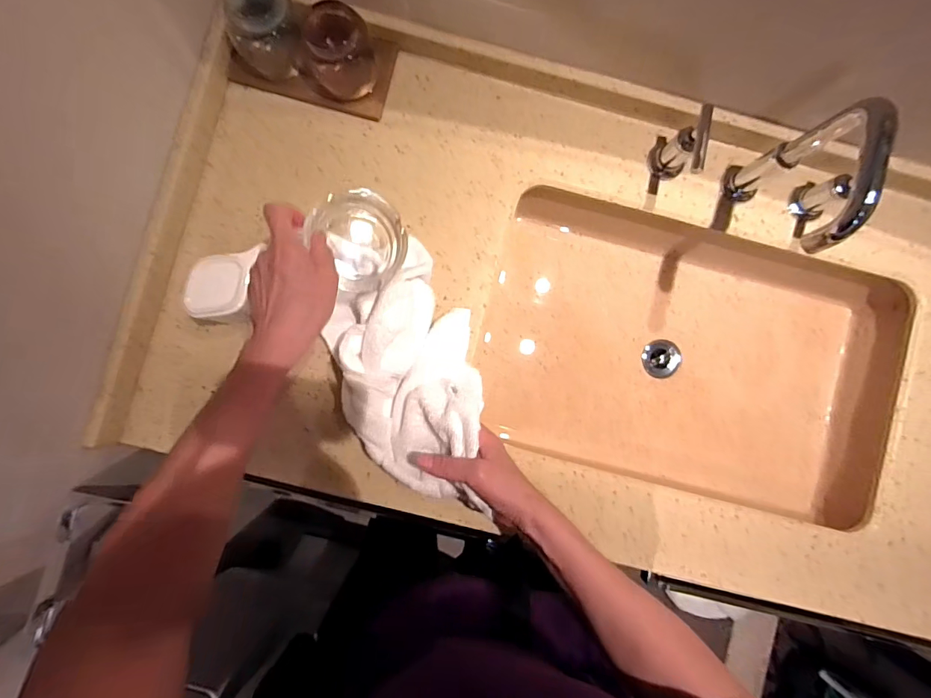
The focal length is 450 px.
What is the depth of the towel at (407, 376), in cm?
51.9
